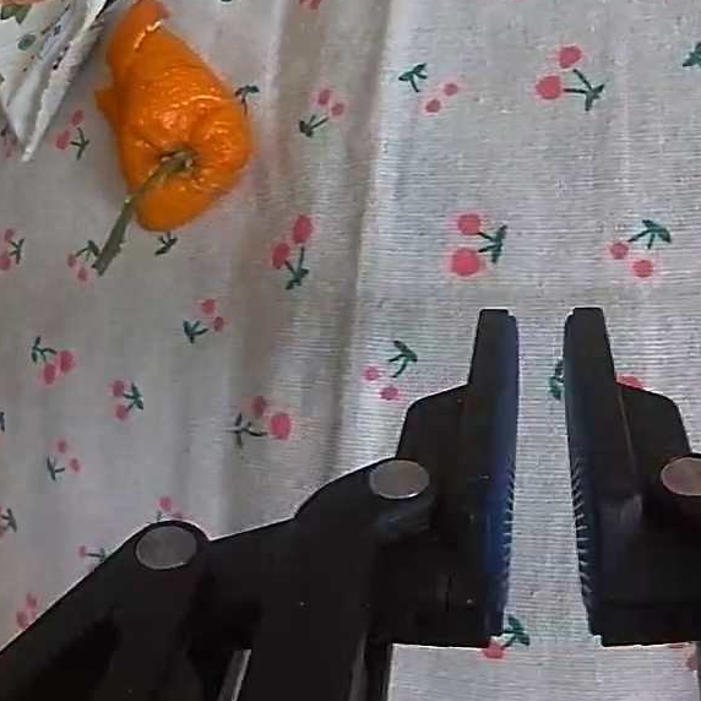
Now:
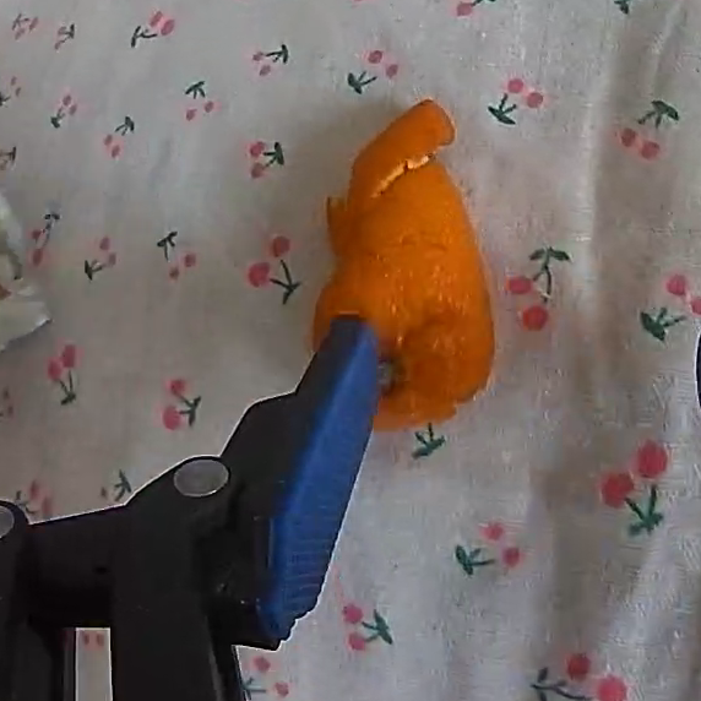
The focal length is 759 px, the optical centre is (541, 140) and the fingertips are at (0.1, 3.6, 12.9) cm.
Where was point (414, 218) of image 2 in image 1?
[151, 72]
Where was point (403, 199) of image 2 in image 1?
[145, 60]
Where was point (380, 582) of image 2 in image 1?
[134, 359]
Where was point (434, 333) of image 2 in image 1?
[167, 160]
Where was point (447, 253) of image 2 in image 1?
[172, 94]
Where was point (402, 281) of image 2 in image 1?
[142, 119]
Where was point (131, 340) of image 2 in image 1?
out of view
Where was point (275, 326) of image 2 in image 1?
[72, 177]
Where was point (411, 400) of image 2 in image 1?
[155, 214]
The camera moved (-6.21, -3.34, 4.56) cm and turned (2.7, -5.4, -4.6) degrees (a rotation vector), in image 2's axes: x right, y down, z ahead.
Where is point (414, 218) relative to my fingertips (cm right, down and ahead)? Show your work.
In image 1: (151, 72)
Lens distortion: too large to triangulate
Estimated depth ≈ 14.9 cm
Right of the camera = (x − centre x) × depth ÷ focal length = (414 − 541) × 14.9 ÷ 759 = -2.5 cm
Down from the camera = (y − centre y) × depth ÷ focal length = (218 − 140) × 14.9 ÷ 759 = 1.5 cm
From the fingertips = (right, down, depth) − fingertips = (-2.5, 1.5, 14.9) − (0.1, 3.6, 12.9) = (-2.6, -2.1, 2.0) cm
Between the fingers? no
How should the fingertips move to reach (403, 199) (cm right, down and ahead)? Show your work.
In image 1: (145, 60)
Lens distortion: too large to triangulate
Estimated depth ≈ 15.1 cm
Right of the camera = (x − centre x) × depth ÷ focal length = (403 − 541) × 15.1 ÷ 759 = -2.7 cm
Down from the camera = (y − centre y) × depth ÷ focal length = (199 − 140) × 15.1 ÷ 759 = 1.2 cm
From the fingertips = (right, down, depth) − fingertips = (-2.7, 1.2, 15.1) − (0.1, 3.6, 12.9) = (-2.8, -2.4, 2.2) cm
Between the fingers? no
